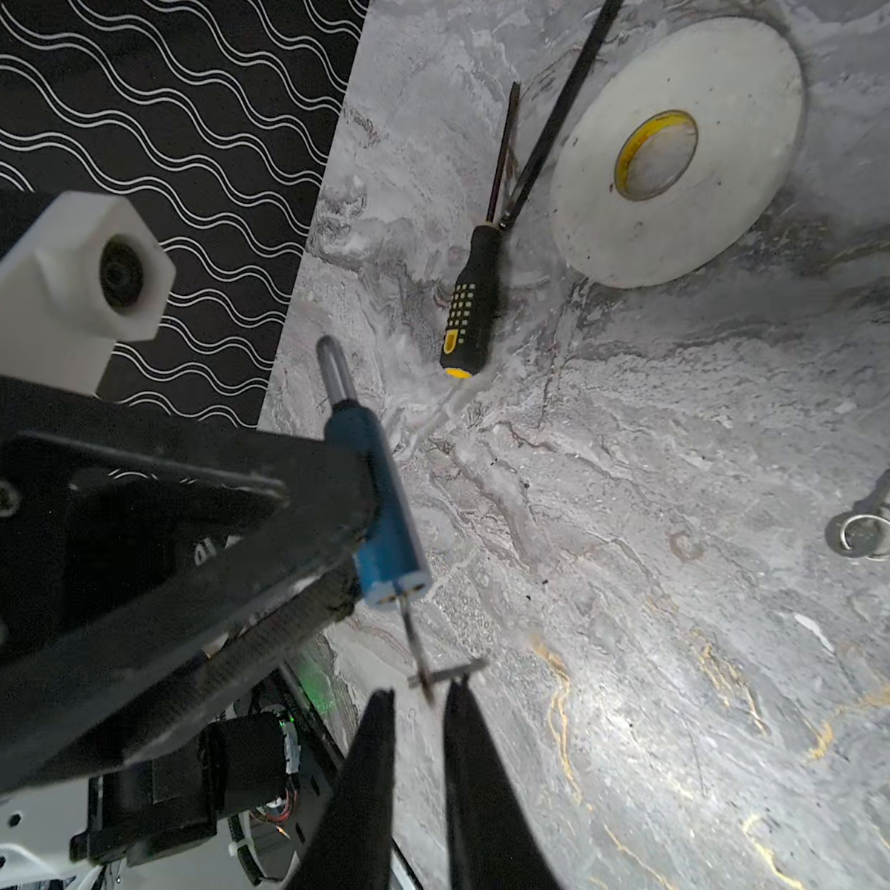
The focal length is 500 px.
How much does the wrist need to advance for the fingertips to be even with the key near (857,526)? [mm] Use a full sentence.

Along where the gripper points, the separation between its tips and the key near (857,526) is 81 millimeters.

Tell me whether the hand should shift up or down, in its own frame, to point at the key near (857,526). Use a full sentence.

In the gripper's own frame, pointing straight at the key near (857,526) requires the gripper to move down.

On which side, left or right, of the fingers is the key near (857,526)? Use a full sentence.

In this image, the key near (857,526) sits on the gripper's right.

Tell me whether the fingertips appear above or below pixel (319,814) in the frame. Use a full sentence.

In the frame, the fingertips are above pixel (319,814).

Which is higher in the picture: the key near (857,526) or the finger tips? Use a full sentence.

The key near (857,526) is higher in the picture.

